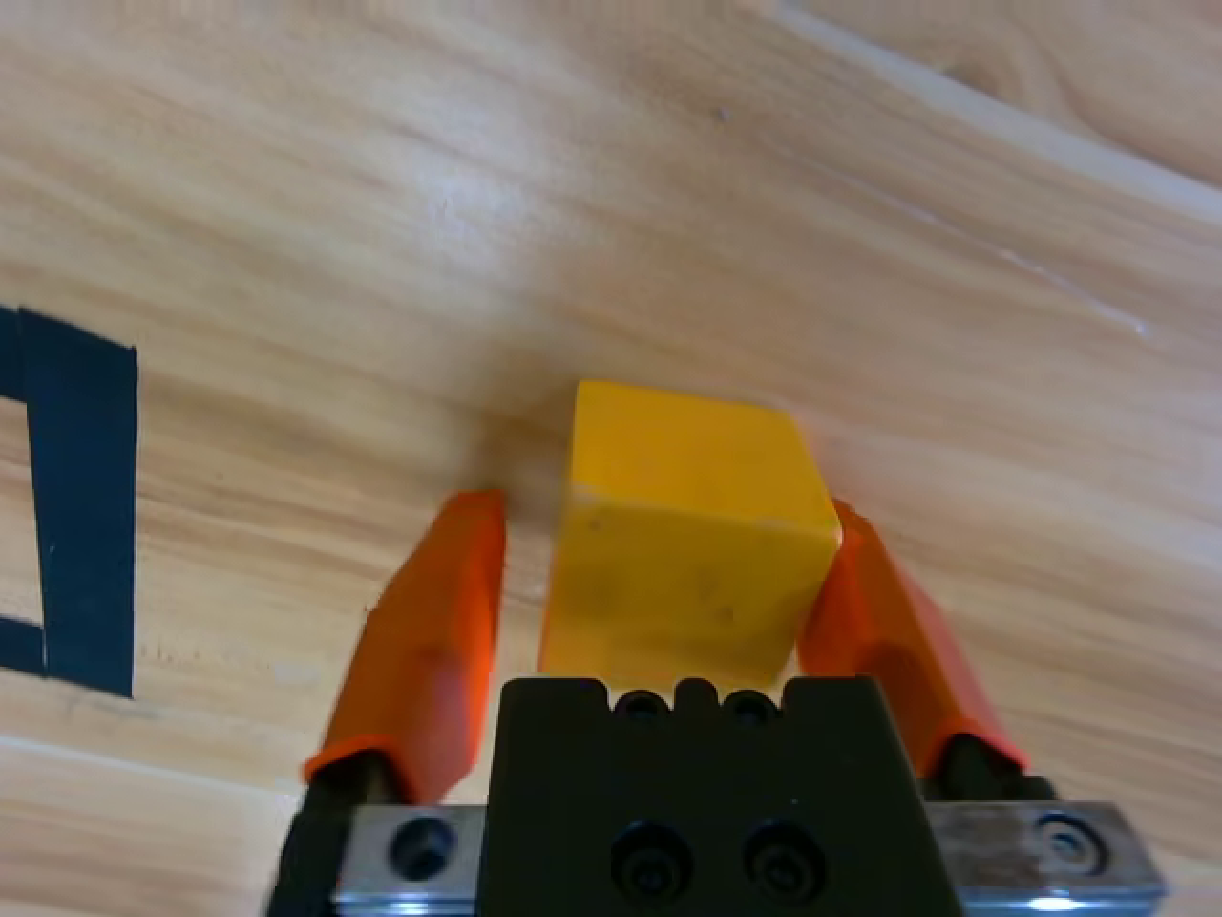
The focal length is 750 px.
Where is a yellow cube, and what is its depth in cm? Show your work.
Position in the image: (697, 543)
Opposite edges: (560, 526), (826, 565)
Span in pixels = sqrt((826 - 560)^2 + (565 - 526)^2) = 269 px
Real span: about 4.0 cm
Distance = focal length * real span / span in pixels = 750 * 4.0 / 269 = 11.2 cm
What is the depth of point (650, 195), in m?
0.119
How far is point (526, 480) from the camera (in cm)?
14.9
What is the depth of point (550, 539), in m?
0.157
